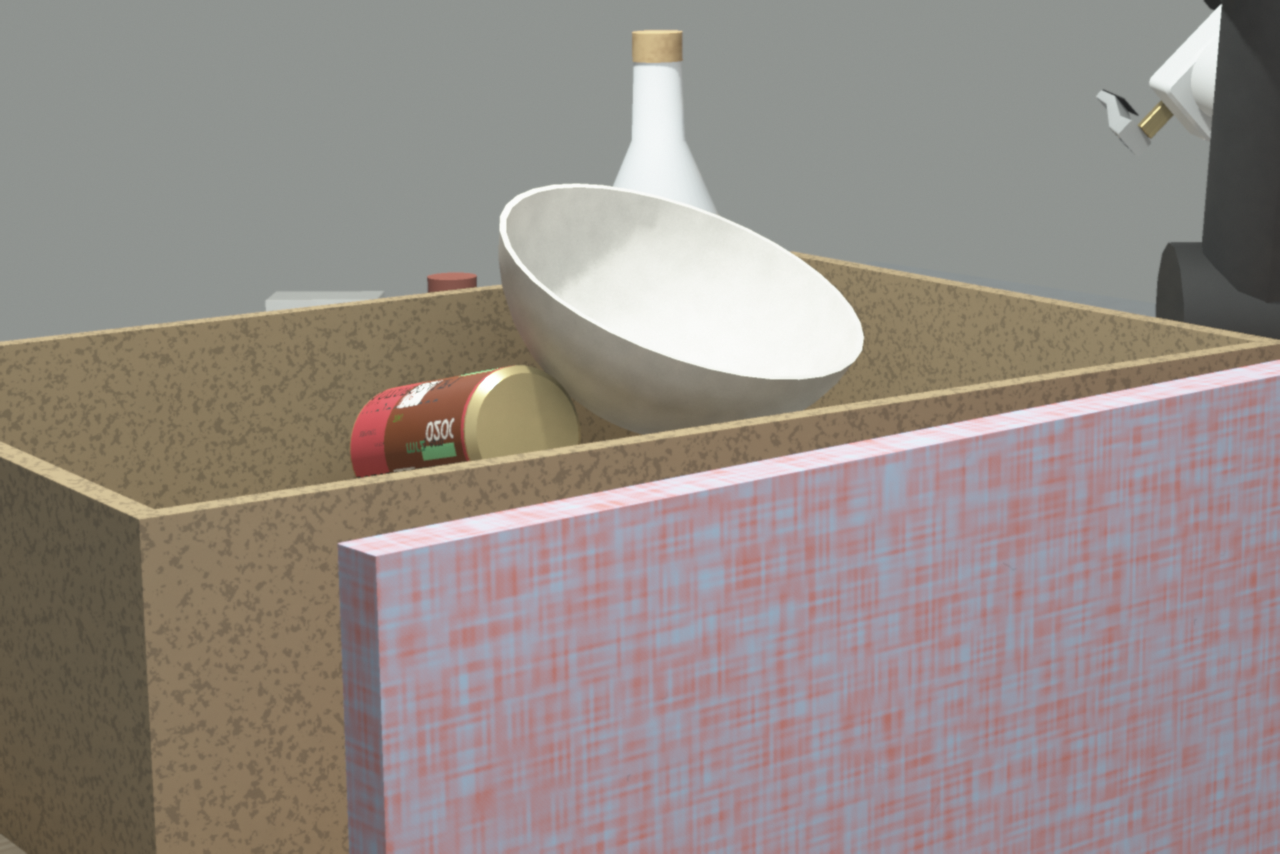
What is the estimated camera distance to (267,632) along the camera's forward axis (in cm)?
108.0

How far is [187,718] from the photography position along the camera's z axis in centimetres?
106.6

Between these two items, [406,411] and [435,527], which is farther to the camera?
[406,411]

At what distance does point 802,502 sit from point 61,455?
2.073 ft

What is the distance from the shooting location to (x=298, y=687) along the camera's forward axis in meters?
1.091

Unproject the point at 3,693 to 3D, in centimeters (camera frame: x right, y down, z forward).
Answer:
(-26.7, 11.2, 118.6)

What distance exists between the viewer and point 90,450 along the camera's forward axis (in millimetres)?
1449

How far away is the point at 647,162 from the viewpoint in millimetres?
1671

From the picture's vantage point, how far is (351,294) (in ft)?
10.395

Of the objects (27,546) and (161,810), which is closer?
(161,810)

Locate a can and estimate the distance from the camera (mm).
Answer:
(462, 421), 1348 mm

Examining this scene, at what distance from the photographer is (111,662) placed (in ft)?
3.550

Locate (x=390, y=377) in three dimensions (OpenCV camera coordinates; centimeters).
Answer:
(-13.6, -2.7, 154.0)

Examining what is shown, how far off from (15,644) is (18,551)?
0.140ft

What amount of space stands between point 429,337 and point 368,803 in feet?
2.419

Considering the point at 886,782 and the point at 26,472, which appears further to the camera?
the point at 26,472

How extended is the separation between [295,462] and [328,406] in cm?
3.5

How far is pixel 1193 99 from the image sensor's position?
76.01 inches
